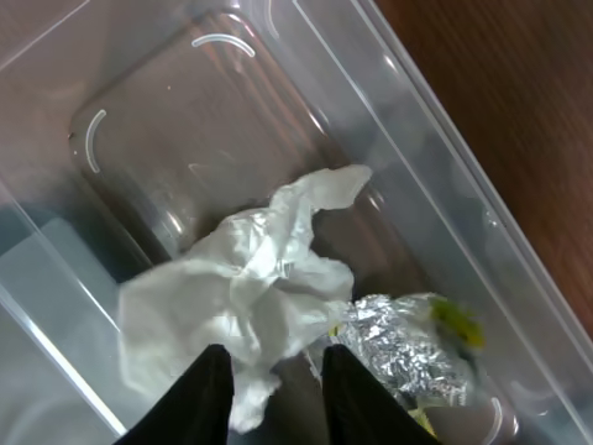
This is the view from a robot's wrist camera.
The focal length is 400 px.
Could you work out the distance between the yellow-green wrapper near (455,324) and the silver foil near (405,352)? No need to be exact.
0.03 meters
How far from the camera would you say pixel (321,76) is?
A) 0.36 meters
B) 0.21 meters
B
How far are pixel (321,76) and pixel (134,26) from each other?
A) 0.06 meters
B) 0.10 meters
B
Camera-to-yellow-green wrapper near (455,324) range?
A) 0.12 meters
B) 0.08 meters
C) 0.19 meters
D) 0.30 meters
C
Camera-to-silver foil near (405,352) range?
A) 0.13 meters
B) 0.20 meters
B
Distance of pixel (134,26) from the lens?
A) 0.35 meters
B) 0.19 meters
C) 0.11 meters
B
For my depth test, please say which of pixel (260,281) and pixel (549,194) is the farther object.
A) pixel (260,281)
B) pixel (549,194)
B
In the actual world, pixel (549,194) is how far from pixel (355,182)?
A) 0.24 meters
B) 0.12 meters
B
